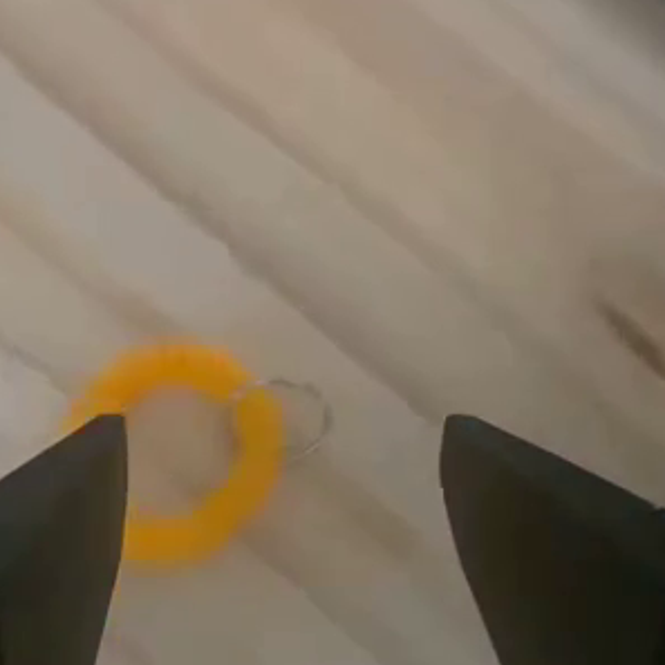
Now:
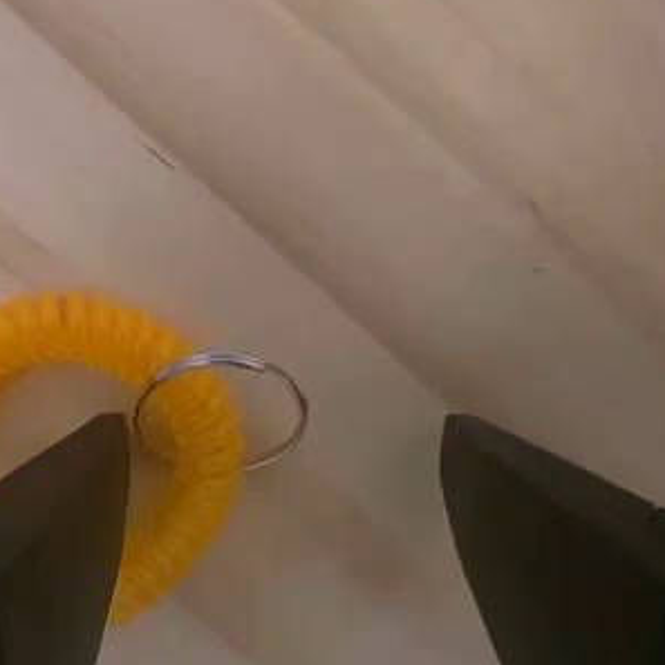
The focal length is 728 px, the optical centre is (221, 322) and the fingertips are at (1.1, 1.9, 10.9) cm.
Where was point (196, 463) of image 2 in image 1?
[260, 450]
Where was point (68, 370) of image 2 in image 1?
[177, 392]
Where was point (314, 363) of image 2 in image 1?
[336, 390]
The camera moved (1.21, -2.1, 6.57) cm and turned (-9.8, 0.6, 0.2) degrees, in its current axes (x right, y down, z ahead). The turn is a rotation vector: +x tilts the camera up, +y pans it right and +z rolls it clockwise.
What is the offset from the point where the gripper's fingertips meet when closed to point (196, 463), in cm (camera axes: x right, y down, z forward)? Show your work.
Same point in image 1: (260, 450)
Lens distortion: small
Without the rotation = (260, 450) rotated by (9.8, -0.6, -0.2) degrees = (252, 324)
Disparity in y = 324 - 463 = -139 px
Pixels from centre = 324 - 322 = 2 px
Depth = (focal length * move down - pixels from centre * move ahead) / disparity = (728 * (-2.1) - 2 * 6.57) / (-139) = (-1528.8 - 13.14) / (-139) = -1541.94 / (-139) = 11.1 cm
Right of the camera = (x - centre x) * depth / focal length = (196 - 221) * 11.1 / 728 = -0.4 cm
Down from the camera = (y - centre y) * depth / focal length = (463 - 322) * 11.1 / 728 = 2.1 cm
From the fingertips = (right, down, depth) - fingertips = (-0.4, 2.1, 11.1) - (1.1, 1.9, 10.9) = (-1.5, 0.2, 0.2) cm
If I closed now, would that point be between the fingertips? yes
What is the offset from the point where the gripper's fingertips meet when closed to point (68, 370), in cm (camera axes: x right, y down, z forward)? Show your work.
Same point in image 1: (177, 392)
Lens distortion: small
Without the rotation = (177, 392) rotated by (9.8, -0.6, -0.2) degrees = (169, 267)
Disparity in y = 267 - 370 = -103 px
Pixels from centre = 267 - 322 = -55 px
Depth = (focal length * move down - pixels from centre * move ahead) / disparity = (728 * (-2.1) - (-55) * 6.57) / (-103) = (-1528.8 - (-361.35)) / (-103) = -1167.45 / (-103) = 11.3 cm
Right of the camera = (x - centre x) * depth / focal length = (68 - 221) * 11.3 / 728 = -2.4 cm
Down from the camera = (y - centre y) * depth / focal length = (370 - 322) * 11.3 / 728 = 0.7 cm
From the fingertips = (right, down, depth) - fingertips = (-2.4, 0.7, 11.3) - (1.1, 1.9, 10.9) = (-3.5, -1.2, 0.4) cm
If I closed now, would that point be between the fingertips? maybe
